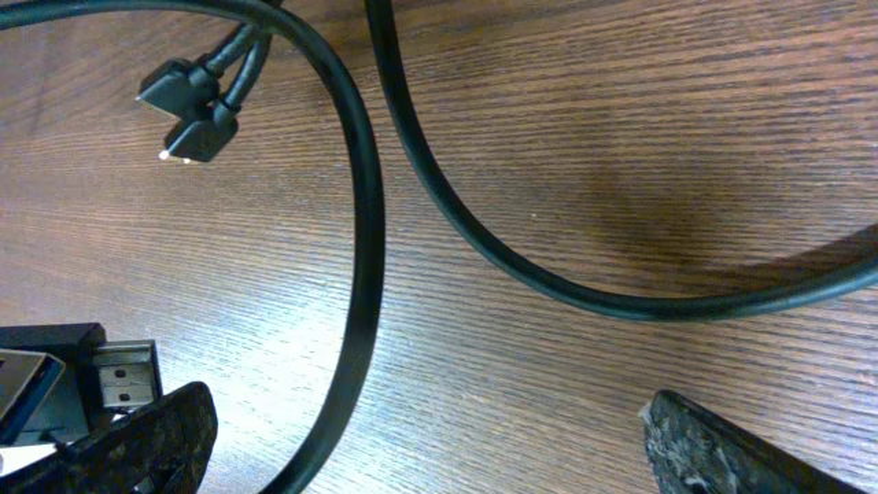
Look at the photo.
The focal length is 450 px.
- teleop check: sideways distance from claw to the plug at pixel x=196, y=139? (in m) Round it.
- Left 0.08 m.
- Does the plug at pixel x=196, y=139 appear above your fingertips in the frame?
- Yes.
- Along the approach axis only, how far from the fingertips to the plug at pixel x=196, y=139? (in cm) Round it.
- 8 cm.
